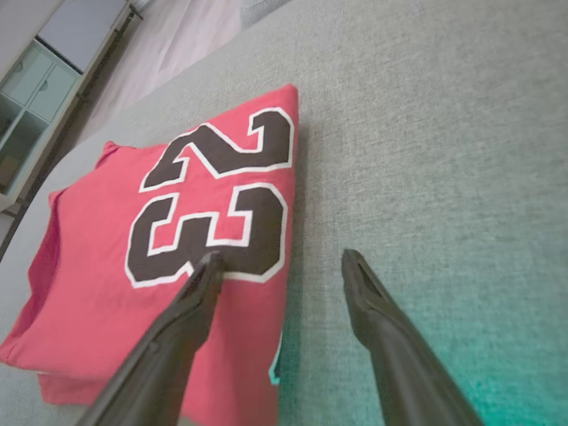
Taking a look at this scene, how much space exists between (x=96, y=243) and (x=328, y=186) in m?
0.133

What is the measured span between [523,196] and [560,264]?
24 millimetres

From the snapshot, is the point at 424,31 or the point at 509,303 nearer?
the point at 509,303

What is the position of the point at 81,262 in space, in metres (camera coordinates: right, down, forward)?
(-0.121, 0.030, 0.168)

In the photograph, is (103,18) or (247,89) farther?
(103,18)

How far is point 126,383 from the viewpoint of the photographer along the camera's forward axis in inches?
2.28

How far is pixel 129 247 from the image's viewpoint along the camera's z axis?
13.3 cm

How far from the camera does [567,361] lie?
0.243ft

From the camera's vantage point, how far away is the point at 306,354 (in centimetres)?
11.1

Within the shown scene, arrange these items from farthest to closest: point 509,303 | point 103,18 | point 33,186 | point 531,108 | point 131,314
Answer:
1. point 103,18
2. point 33,186
3. point 131,314
4. point 531,108
5. point 509,303

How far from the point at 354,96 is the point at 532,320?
0.403ft

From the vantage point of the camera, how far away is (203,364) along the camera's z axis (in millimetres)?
94

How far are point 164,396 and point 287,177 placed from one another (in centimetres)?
9.3

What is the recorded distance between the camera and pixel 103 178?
7.32 inches

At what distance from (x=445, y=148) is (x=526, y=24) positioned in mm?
67

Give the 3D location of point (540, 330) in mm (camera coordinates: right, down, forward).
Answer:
(74, 33, 80)

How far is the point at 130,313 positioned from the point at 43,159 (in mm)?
2212

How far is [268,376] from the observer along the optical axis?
0.098m

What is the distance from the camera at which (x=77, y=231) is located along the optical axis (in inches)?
7.11

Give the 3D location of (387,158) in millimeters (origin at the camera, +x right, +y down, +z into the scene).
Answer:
(44, -23, 128)

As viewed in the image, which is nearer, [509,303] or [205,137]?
[509,303]

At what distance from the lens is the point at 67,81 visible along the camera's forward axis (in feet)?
6.292

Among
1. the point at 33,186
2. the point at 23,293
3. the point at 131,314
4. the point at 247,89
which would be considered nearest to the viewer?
the point at 131,314
